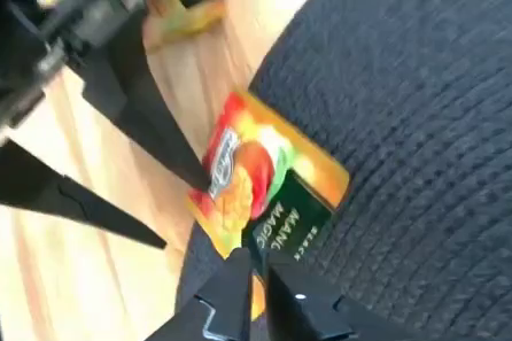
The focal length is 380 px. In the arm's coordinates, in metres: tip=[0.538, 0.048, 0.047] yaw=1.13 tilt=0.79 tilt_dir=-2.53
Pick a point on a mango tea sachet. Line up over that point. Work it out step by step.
Mango tea sachet: pixel (263, 188)
Going straight down, the gripper lands at: (328, 256)
Offset right in the picture ~ -0.023 m
Offset up in the picture ~ 0.026 m
Picture right, in the arm's axes = (cos(yaw), sin(yaw)) = (cos(1.13), sin(1.13)) = (0.427, 0.904)
Picture up, in the arm's axes = (-sin(yaw), cos(yaw)) = (-0.904, 0.427)
Move = offset right * picture right + offset up * picture up = -0.023 * (0.427, 0.904) + 0.026 * (-0.904, 0.427) = (-0.033, -0.010) m
Goal = tip + move = (0.538, 0.048) + (-0.033, -0.010) = (0.505, 0.038) m
Length of the move = sqrt((-0.033)**2 + (-0.010)**2) = 0.034 m
Lined up already (within 0.02 m)? 0.034 >= 0.02, so no
